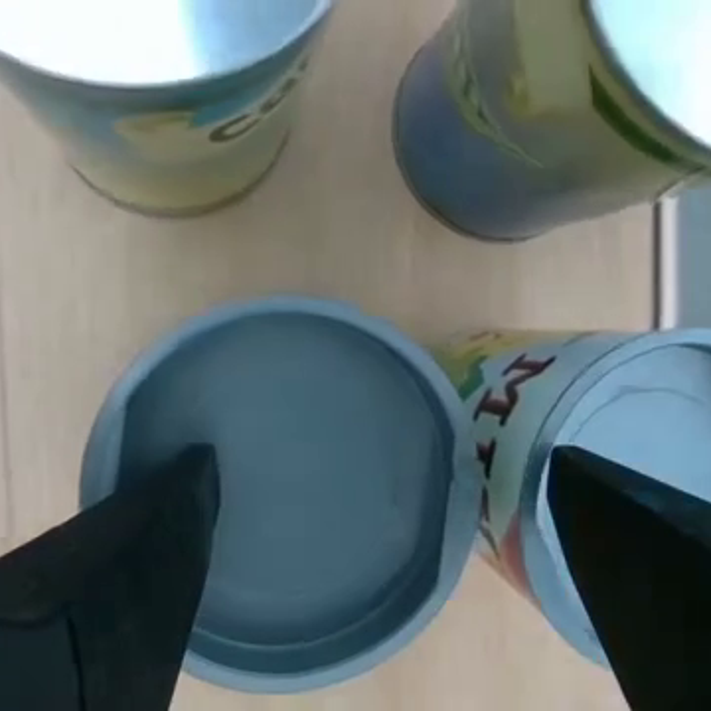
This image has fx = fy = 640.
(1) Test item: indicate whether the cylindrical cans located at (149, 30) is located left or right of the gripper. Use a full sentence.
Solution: From the hand's current position, the cylindrical cans located at (149, 30) is to the left.
